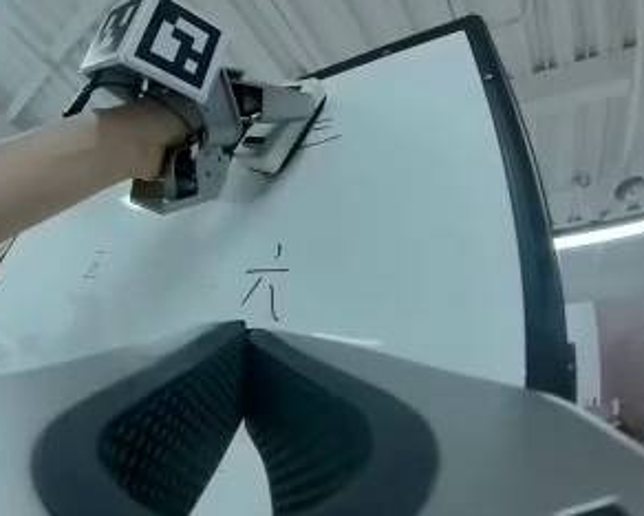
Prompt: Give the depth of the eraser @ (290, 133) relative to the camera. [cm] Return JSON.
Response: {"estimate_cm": 30.6}

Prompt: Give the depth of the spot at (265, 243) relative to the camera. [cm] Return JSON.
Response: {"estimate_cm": 27.8}

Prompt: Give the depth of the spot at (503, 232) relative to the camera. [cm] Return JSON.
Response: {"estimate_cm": 19.3}

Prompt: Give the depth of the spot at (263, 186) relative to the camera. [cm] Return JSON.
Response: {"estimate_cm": 31.5}

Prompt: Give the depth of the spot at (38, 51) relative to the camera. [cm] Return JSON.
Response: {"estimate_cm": 146.0}

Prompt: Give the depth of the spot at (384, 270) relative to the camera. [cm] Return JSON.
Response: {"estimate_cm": 22.0}

